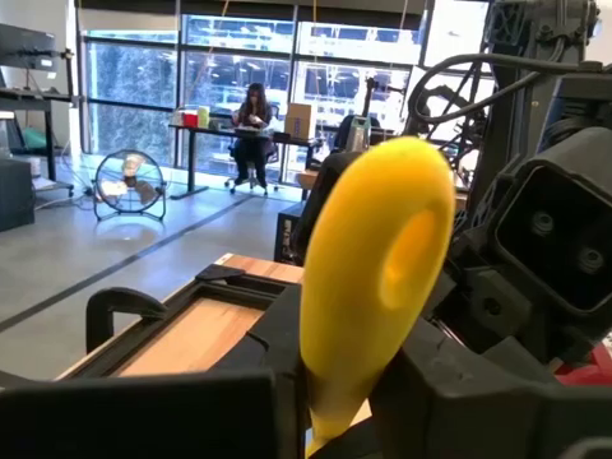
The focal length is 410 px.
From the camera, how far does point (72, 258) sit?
271.9 centimetres

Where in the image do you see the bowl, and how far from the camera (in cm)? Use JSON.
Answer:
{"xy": [384, 249], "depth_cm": 6.0}

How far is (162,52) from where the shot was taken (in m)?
4.63

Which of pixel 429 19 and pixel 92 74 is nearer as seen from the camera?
pixel 429 19

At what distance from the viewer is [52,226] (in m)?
3.25

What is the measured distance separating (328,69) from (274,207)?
153.4 centimetres

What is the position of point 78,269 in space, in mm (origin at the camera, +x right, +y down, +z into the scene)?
(-1428, 252, 2566)

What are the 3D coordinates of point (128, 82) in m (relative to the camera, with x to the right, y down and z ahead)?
(-2.065, -1.710, 4.775)

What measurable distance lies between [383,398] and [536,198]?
0.319ft

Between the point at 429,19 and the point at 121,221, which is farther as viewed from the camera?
the point at 429,19

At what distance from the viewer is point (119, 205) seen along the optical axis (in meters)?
3.61

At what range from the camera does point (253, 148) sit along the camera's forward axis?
4082 millimetres

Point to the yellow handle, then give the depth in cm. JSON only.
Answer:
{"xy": [324, 407], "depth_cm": 8.2}

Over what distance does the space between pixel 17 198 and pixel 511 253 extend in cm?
372.1

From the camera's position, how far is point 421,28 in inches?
155.41

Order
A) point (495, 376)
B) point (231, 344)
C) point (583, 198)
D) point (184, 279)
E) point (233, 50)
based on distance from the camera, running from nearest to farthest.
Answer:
1. point (495, 376)
2. point (583, 198)
3. point (231, 344)
4. point (184, 279)
5. point (233, 50)

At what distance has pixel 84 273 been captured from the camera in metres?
2.54

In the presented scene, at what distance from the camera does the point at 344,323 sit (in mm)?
66

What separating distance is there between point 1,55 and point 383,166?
14.672 ft
